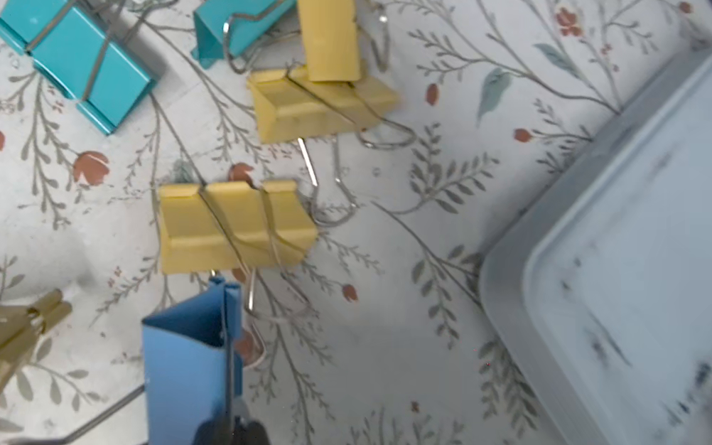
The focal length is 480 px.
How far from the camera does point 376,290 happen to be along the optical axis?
19.7 cm

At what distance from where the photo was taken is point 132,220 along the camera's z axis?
151 mm

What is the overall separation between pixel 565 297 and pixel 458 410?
0.188ft

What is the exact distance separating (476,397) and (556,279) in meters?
0.054

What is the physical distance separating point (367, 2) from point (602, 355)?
0.511ft

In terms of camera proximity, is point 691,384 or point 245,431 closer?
point 245,431

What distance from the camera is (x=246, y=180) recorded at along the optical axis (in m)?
0.173

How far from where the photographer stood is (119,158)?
0.491 ft

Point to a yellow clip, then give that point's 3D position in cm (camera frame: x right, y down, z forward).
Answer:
(236, 226), at (-4.0, 0.1, 15.4)

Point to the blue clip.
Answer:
(187,384)

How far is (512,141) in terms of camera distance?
0.792 ft

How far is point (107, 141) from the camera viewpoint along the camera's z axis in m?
0.148

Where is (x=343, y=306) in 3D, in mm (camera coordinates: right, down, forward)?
(-7, 29, 189)

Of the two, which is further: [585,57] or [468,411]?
[585,57]

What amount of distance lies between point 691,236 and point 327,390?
164mm

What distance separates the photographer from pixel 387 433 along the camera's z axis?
19.4 cm

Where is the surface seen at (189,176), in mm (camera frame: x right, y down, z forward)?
(-60, -15, 162)

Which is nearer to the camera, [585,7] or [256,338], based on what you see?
[256,338]

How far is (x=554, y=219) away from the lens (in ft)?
0.710
